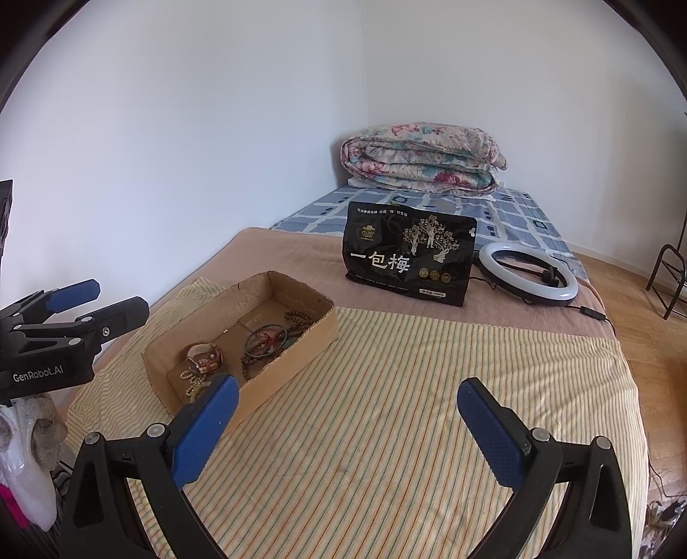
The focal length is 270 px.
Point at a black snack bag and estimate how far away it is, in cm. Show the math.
Pixel: (406, 251)
Edges: (400, 292), (414, 208)
Span in the image = sqrt((414 - 400)**2 + (292 - 208)**2) = 85 px
Physical span ~ 15.1 cm
Distance = focal length * physical span / span in the image = 270 * 15.1 / 85 = 48.0 cm
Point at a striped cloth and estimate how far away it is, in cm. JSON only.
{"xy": [361, 461], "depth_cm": 24.3}
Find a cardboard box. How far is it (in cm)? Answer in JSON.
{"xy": [258, 301], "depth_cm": 45.3}
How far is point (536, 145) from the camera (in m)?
1.05
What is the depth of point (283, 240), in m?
0.70
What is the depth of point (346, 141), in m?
1.05
